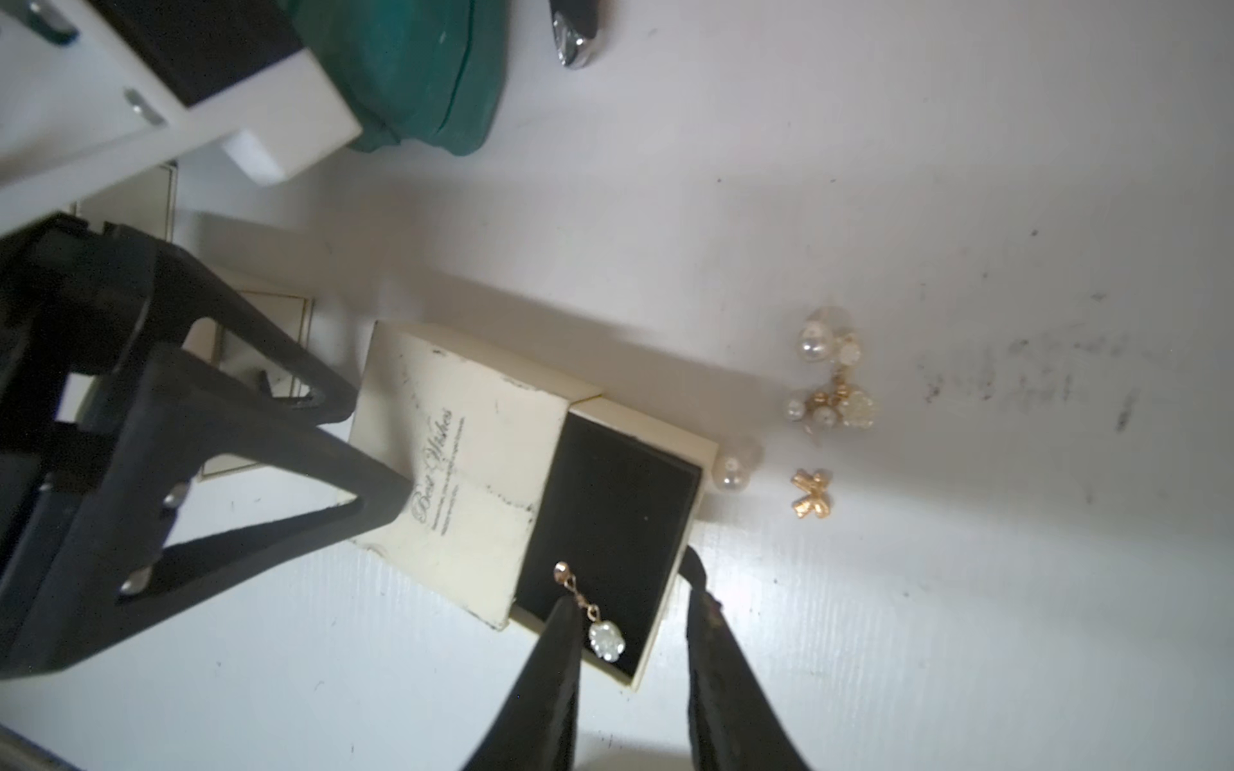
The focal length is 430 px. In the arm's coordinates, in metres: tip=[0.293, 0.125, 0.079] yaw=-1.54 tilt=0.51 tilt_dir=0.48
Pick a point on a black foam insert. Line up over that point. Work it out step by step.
Black foam insert: at (619, 488)
Going straight down, the gripper lands at: (649, 561)
Offset right in the picture ≈ -0.009 m
Offset up in the picture ≈ 0.019 m
Picture right, in the arm's axes = (cos(yaw), sin(yaw)) = (cos(-1.54), sin(-1.54)) = (0.031, -1.000)
Picture up, in the arm's axes = (-sin(yaw), cos(yaw)) = (1.000, 0.031)
Move = offset right × picture right + offset up × picture up = -0.009 × (0.031, -1.000) + 0.019 × (1.000, 0.031) = (0.019, 0.010) m
New position = tip + move = (0.293, 0.125) + (0.019, 0.010) = (0.312, 0.135) m
Length of the move = √(0.019² + 0.010²) = 0.021 m
Already lined up (within 0.02 m)? 0.021 ≥ 0.02, so no
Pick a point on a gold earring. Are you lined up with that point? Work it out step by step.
Gold earring: at (606, 638)
Going straight down, the gripper lands at: (649, 561)
Offset right in the picture ≈ -0.014 m
Offset up in the picture ≈ -0.025 m
Picture right, in the arm's axes = (cos(yaw), sin(yaw)) = (cos(-1.54), sin(-1.54)) = (0.031, -1.000)
Picture up, in the arm's axes = (-sin(yaw), cos(yaw)) = (1.000, 0.031)
Move = offset right × picture right + offset up × picture up = -0.014 × (0.031, -1.000) + (-0.025) × (1.000, 0.031) = (-0.025, 0.013) m
New position = tip + move = (0.293, 0.125) + (-0.025, 0.013) = (0.268, 0.138) m
Length of the move = √((-0.025)² + 0.013²) = 0.028 m
Lined up (within 0.02 m)? 0.028 ≥ 0.02, so no
